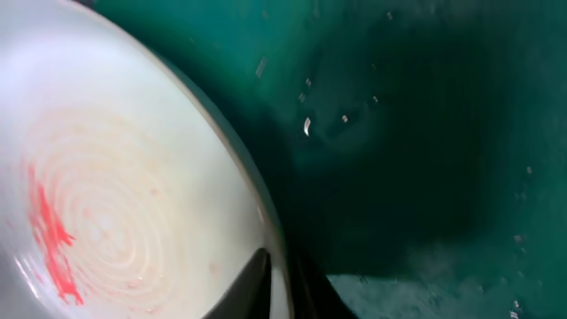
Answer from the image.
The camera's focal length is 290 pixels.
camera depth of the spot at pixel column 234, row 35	8.6 centimetres
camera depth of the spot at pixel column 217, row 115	9.5 centimetres
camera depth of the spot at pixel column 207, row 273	11.4 centimetres
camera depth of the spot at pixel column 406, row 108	7.7 centimetres
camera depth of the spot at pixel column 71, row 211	13.3 centimetres
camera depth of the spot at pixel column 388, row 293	9.2 centimetres
